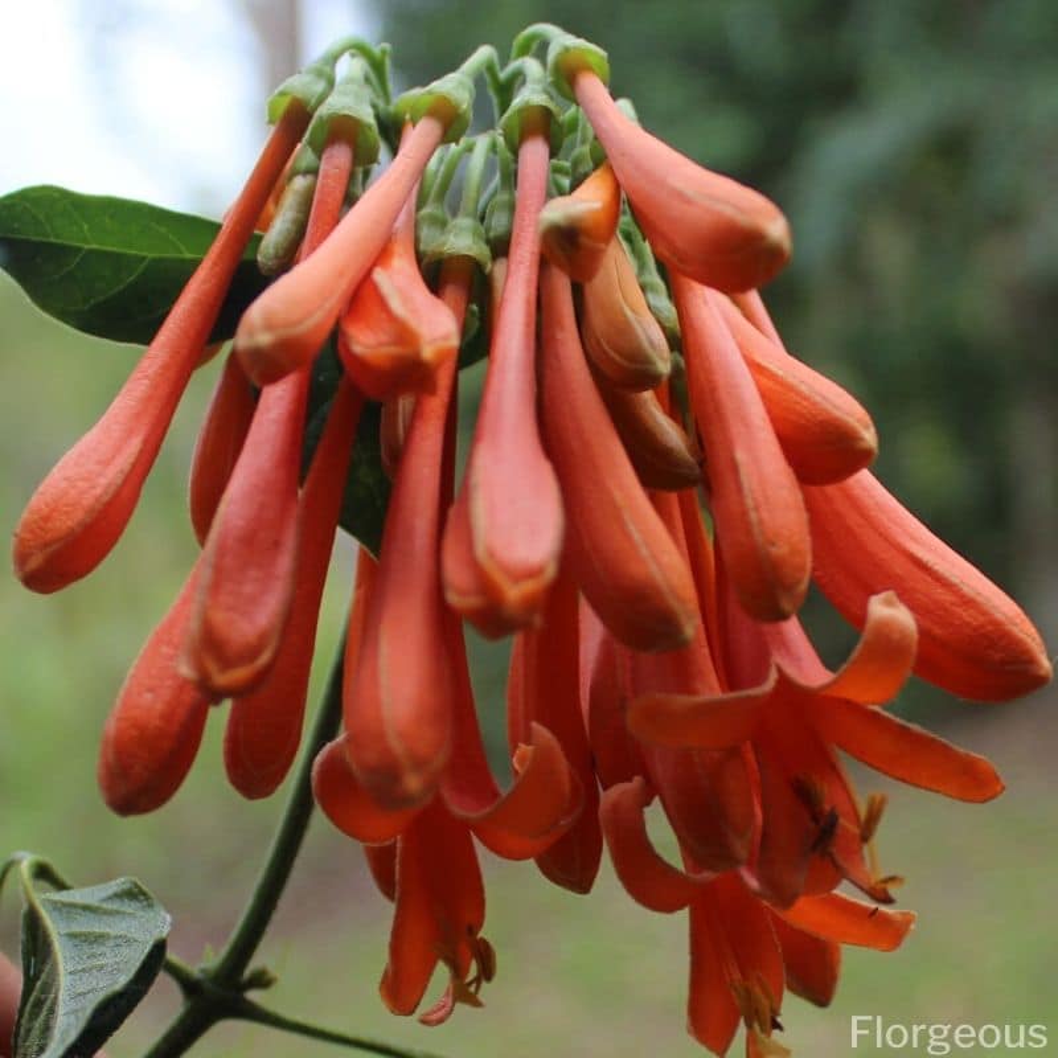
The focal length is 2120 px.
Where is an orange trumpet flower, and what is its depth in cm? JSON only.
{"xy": [509, 446], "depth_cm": 18.1}
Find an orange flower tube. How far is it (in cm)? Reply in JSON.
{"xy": [259, 511], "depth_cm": 18.5}
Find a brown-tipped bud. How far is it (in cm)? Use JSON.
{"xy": [607, 499], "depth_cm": 18.6}
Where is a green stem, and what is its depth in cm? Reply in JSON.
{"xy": [281, 847], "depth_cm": 23.8}
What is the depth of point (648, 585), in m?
0.181
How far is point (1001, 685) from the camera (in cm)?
19.7
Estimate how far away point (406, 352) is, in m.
0.184
